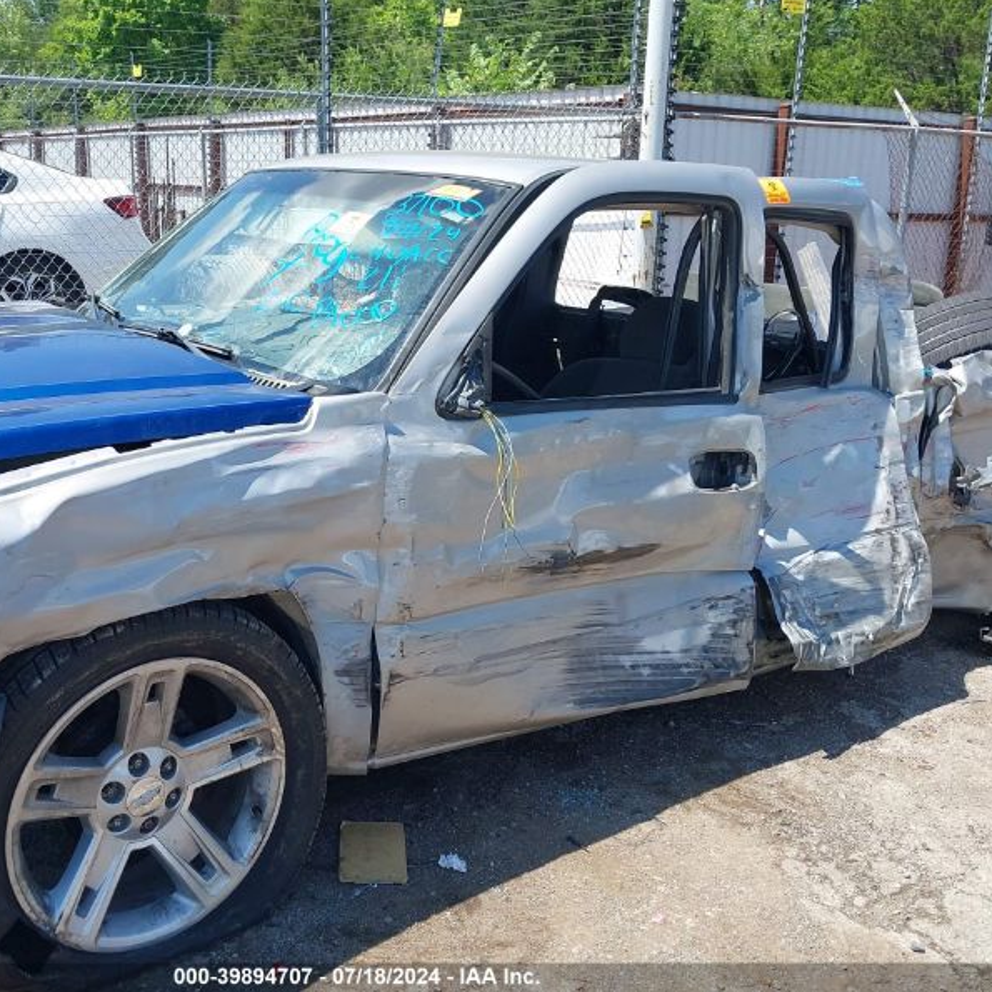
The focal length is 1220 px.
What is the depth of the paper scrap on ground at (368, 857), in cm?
326.2
